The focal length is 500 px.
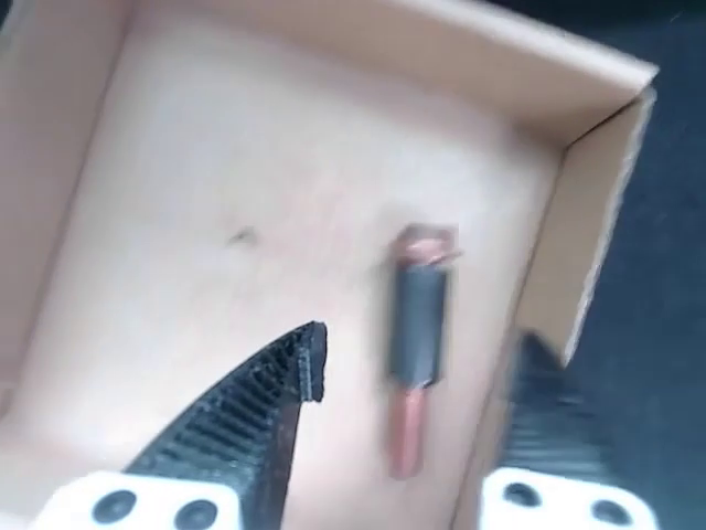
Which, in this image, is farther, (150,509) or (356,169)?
(356,169)

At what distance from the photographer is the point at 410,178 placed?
17.0cm

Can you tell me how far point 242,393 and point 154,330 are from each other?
0.083 meters

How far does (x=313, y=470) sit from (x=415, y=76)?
0.450 feet

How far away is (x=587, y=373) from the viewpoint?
0.168 metres

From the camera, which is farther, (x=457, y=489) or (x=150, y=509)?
(x=457, y=489)

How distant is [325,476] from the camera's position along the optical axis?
0.560ft

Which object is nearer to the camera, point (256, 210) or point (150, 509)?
point (150, 509)

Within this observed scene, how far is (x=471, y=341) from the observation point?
17.2 cm

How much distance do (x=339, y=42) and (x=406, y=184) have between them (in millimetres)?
51

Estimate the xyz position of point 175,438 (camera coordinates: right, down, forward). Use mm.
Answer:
(-31, 32, 90)

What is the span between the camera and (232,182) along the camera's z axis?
6.72 inches

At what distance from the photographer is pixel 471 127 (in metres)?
0.170

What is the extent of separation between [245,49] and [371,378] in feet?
0.392

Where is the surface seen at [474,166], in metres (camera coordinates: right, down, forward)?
(0.043, -0.031, 0.171)

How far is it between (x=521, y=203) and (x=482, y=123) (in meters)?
0.030

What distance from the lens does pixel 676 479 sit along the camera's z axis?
0.554 ft

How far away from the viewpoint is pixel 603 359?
0.550ft

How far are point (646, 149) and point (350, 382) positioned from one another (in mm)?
125

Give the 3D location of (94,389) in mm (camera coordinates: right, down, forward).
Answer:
(-88, 45, 173)

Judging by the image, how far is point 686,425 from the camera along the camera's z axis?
6.63 inches
